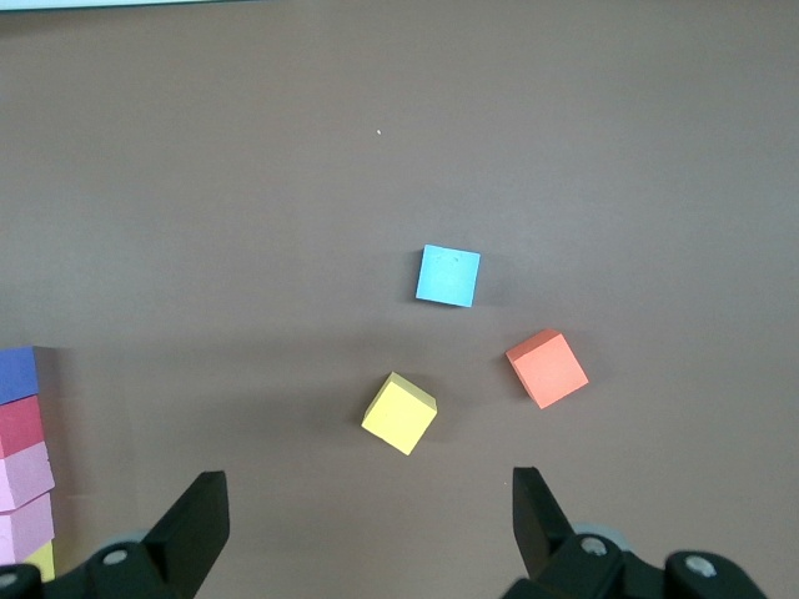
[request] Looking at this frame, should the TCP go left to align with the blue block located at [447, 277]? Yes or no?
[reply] no
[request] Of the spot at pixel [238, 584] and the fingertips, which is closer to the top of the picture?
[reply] the fingertips
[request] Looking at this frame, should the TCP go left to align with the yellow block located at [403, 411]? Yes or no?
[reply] no
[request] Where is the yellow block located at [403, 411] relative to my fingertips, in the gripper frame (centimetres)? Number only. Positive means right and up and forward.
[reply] [1.6, -10.2, 35.6]
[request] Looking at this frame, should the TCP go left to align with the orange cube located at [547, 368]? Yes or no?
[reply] no
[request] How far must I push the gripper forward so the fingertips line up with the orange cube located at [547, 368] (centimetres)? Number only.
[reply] 36.2
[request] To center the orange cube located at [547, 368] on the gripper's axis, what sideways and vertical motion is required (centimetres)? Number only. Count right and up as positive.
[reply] [17.4, -5.7]
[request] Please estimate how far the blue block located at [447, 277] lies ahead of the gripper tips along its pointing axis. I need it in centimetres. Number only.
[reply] 36.6
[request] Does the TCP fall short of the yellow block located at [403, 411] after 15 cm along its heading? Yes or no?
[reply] yes
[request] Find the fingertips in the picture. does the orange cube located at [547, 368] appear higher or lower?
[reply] higher
